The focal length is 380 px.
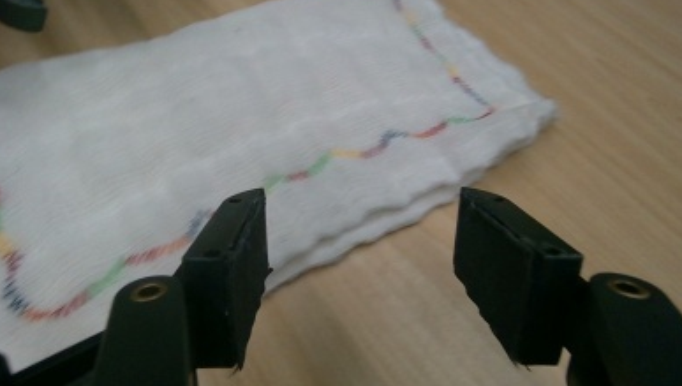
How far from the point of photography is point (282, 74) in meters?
0.199

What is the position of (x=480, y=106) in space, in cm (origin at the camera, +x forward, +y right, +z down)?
(21.3, 7.7, -4.8)

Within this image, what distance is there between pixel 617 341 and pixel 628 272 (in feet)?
0.504

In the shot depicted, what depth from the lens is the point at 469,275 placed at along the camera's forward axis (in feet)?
0.299

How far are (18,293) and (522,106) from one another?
0.245m

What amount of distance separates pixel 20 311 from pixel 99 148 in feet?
0.225

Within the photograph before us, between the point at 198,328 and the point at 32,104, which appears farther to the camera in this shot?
the point at 32,104

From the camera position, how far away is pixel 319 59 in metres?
0.209

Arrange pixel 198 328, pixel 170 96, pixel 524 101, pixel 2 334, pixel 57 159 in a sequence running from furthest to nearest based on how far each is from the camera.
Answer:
pixel 524 101 → pixel 170 96 → pixel 57 159 → pixel 2 334 → pixel 198 328

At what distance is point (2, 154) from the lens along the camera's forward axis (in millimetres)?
151

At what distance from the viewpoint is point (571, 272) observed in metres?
0.068

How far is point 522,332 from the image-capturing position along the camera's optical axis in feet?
0.236

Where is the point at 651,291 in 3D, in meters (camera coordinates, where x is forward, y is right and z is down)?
(0.064, 0.050, 0.016)

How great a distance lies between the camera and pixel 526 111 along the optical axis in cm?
21.2

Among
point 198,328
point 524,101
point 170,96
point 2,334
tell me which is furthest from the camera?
point 524,101

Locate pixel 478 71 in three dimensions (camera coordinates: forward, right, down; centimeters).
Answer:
(22.8, 8.1, -7.2)

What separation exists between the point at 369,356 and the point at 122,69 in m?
0.174

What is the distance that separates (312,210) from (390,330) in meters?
0.057

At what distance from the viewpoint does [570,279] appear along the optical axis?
0.224ft

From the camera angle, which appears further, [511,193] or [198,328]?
[511,193]

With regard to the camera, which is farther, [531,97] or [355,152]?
[531,97]

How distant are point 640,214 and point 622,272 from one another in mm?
38

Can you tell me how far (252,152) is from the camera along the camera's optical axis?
0.172 m
